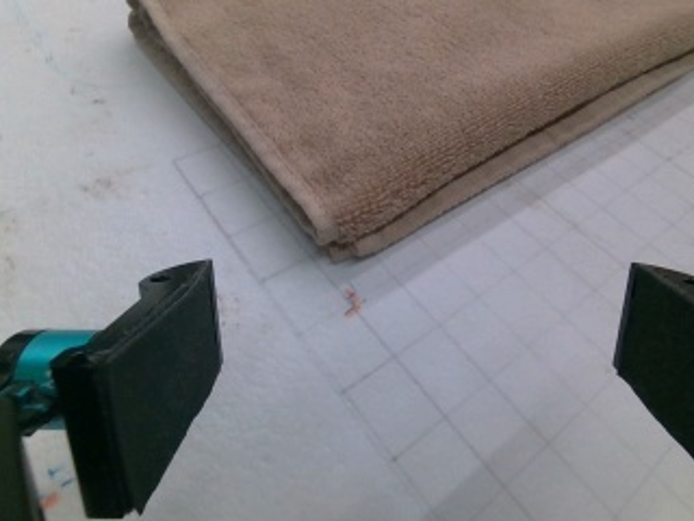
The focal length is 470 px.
Give me the range from the camera to the spot at column 161, row 363.
1: 6.5 in 2: 3.0 in
Answer: 2
what is distance of the spot at column 311, row 313 to the camera
1: 13.4 in 2: 6.2 in
Answer: 2
camera to the spot at column 428, row 46 distance pls
1: 3.9 in 2: 5.8 in 3: 8.7 in
Answer: 3
Estimate depth: the spot at column 33, row 135.
1: 5.4 in 2: 3.8 in 3: 2.6 in 4: 7.8 in
Answer: 4
Is the spot at column 577, row 320 nearer to the camera than the spot at column 176, row 476, or the other way round?
1: the spot at column 577, row 320 2: the spot at column 176, row 476
Answer: 2
Given 3.9 in, is the spot at column 528, row 437 nearer the camera than that?
1: Yes 2: No
Answer: 2
